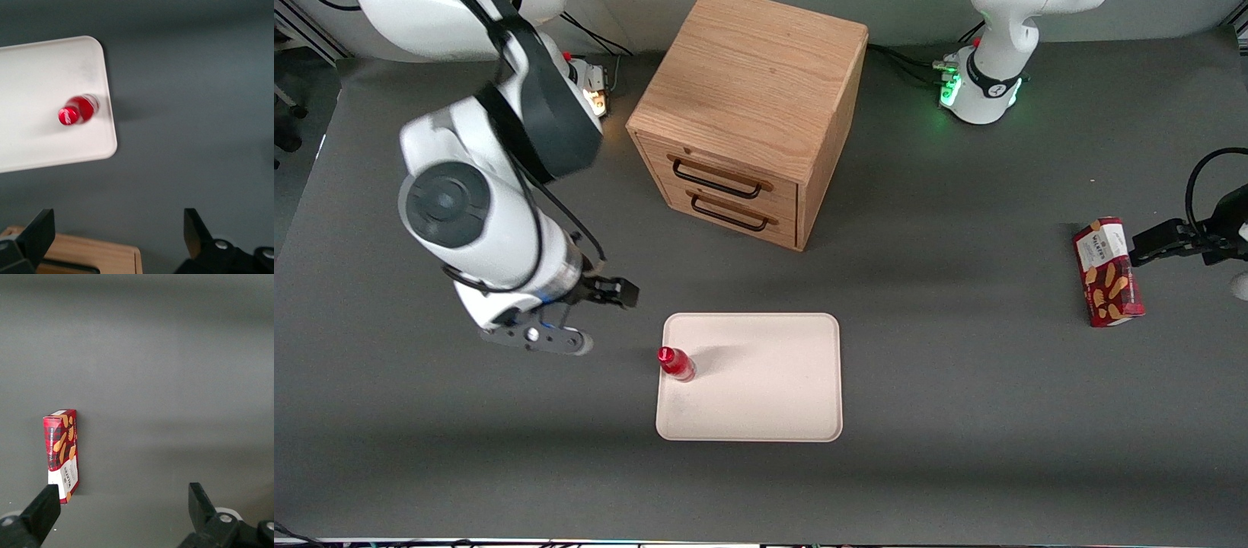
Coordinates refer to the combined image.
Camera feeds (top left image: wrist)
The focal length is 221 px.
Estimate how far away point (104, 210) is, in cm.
54.7
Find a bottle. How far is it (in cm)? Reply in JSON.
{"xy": [77, 110], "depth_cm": 32.4}
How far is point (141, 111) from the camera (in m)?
0.50
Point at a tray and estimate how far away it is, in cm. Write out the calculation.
Position in the image: (3, 102)
Opposite edges: (18, 45), (34, 168)
Size in the image = sqrt((34 - 18)^2 + (168 - 45)^2) = 124 px
Actual size: about 27.0 cm
Depth = focal length * actual size / size in the image = 221 * 27.0 / 124 = 48.1 cm
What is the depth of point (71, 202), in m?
0.54
